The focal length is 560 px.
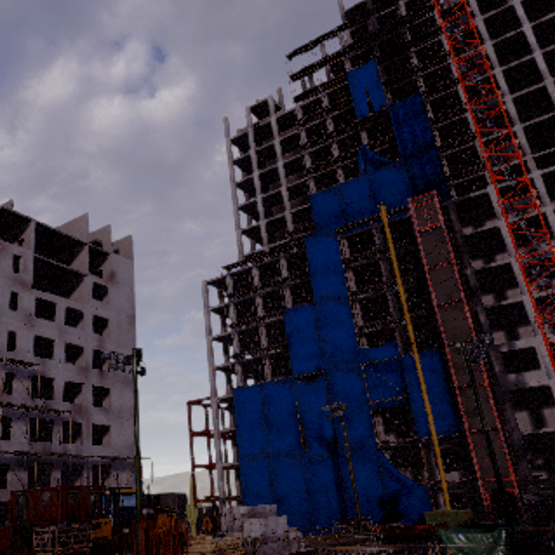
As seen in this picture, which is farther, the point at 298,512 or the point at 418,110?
the point at 418,110

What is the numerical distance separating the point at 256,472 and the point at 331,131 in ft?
148

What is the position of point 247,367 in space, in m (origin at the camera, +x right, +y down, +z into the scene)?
(-4.20, 11.89, 73.65)

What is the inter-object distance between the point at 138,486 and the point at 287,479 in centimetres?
3681

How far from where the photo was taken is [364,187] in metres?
71.5

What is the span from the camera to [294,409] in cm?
6320

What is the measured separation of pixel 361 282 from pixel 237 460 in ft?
88.7

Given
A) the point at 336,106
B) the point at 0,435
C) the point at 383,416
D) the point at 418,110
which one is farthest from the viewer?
the point at 336,106

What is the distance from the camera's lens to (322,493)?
59.3 metres

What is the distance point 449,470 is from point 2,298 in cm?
4758

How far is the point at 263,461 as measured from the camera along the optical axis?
2486 inches

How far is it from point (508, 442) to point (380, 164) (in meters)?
33.8

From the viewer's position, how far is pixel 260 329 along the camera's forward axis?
7004 centimetres

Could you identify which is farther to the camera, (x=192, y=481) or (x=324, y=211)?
(x=324, y=211)

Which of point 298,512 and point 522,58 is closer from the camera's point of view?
point 298,512

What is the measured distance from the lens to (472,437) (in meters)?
53.9

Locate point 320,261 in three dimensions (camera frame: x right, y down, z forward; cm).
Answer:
(463, -180, 6679)

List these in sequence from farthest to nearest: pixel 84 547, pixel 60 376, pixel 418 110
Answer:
pixel 418 110 → pixel 60 376 → pixel 84 547

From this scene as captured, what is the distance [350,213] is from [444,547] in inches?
2043

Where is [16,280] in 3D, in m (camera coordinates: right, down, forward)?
(-25.71, 0.39, 51.31)

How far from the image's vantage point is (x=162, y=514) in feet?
103

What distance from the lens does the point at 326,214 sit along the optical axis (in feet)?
239

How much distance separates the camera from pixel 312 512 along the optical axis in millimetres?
59255
